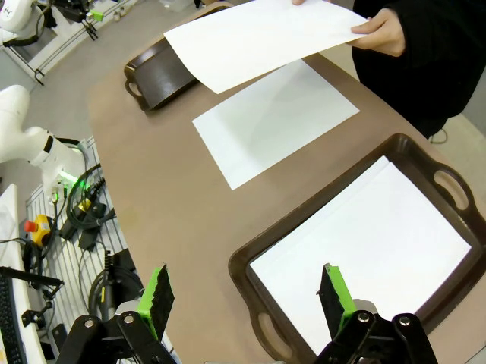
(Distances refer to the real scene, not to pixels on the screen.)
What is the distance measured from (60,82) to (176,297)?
132.86 inches

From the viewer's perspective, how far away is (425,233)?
0.349 meters

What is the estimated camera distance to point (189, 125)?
0.600 m

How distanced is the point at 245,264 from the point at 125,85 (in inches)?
24.32

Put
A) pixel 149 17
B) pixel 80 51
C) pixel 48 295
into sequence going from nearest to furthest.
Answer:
pixel 48 295 < pixel 149 17 < pixel 80 51

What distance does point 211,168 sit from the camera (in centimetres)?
53.5

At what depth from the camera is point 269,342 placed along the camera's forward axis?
36.2cm

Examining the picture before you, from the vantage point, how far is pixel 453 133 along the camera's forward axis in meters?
1.156

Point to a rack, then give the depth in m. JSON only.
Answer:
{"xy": [64, 264], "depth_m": 0.734}

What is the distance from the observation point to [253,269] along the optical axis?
422 mm

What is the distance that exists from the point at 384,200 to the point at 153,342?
40.8 centimetres

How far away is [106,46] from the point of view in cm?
259.7

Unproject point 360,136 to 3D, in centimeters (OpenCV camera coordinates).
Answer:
(22.0, -9.7, 45.4)

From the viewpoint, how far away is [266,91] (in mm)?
564

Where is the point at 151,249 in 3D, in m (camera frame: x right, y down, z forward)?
(-0.166, 0.113, 0.512)

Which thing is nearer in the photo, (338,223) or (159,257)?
(338,223)

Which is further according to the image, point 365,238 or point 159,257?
point 159,257

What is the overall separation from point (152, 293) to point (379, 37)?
39.2 cm
